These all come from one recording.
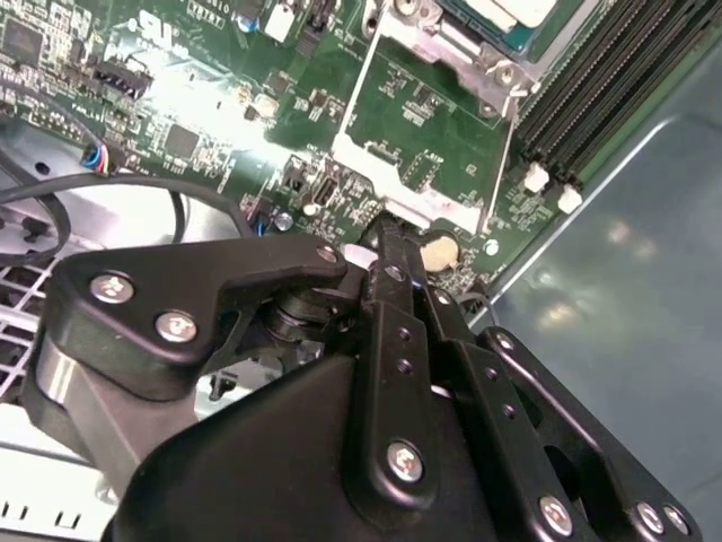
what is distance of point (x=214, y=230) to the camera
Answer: 21.7 cm
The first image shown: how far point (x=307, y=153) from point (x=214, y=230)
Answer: 6.6 cm
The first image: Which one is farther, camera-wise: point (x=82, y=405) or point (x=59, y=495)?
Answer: point (x=59, y=495)
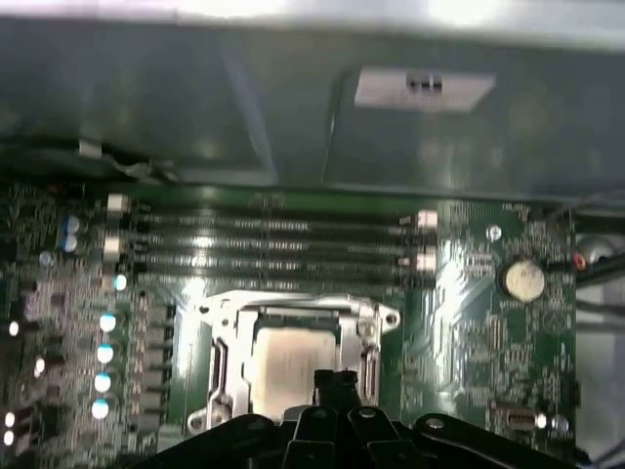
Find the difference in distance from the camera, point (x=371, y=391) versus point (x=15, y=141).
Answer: 4.4 cm
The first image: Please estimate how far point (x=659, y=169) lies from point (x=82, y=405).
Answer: 20.4 cm
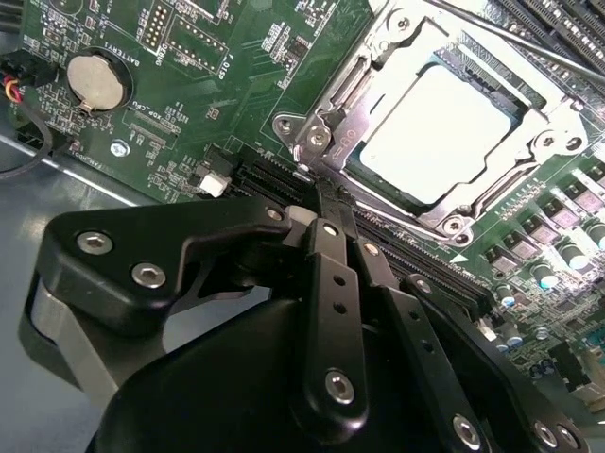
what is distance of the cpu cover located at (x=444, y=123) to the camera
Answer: 13.1 cm
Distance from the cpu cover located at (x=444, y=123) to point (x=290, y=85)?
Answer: 5.6 cm
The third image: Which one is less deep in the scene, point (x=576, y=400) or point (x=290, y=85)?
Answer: point (x=290, y=85)
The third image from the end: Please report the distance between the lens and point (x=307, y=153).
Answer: 18.5 cm
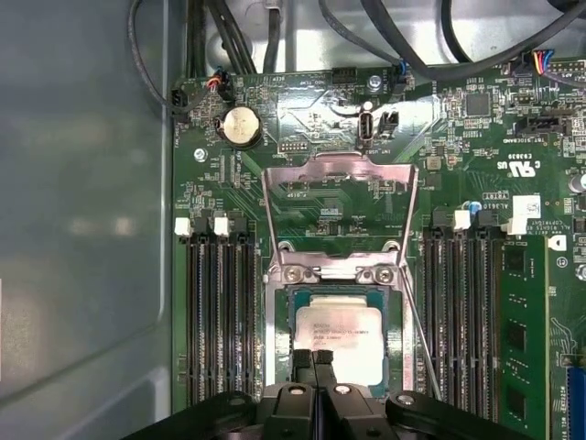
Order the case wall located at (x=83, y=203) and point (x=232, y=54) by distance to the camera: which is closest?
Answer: the case wall located at (x=83, y=203)
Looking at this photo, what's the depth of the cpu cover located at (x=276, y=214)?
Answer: 19.0 cm
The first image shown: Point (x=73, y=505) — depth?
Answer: 17.5 cm
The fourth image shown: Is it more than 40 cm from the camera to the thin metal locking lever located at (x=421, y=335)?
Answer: no
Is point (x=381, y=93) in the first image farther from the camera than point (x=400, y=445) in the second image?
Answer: yes
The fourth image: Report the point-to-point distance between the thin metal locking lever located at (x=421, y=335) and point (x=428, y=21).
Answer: 17.1 cm
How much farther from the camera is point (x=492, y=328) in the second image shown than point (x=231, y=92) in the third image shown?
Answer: 5.8 cm
